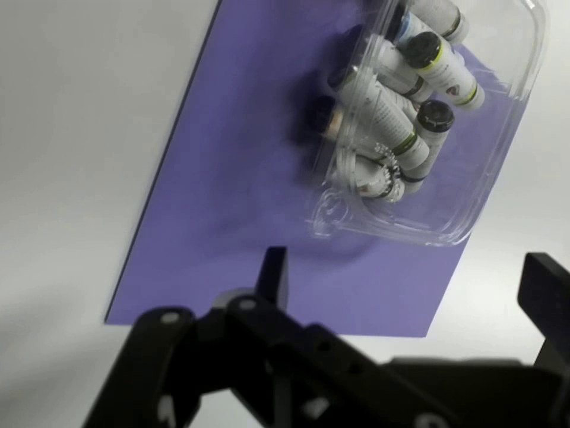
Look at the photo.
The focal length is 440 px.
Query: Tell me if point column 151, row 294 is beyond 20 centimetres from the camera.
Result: Yes.
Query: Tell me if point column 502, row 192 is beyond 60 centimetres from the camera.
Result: No.
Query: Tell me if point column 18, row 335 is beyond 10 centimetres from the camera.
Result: Yes.
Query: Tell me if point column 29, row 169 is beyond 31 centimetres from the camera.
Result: No.
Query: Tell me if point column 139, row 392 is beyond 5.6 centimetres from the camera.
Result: Yes.
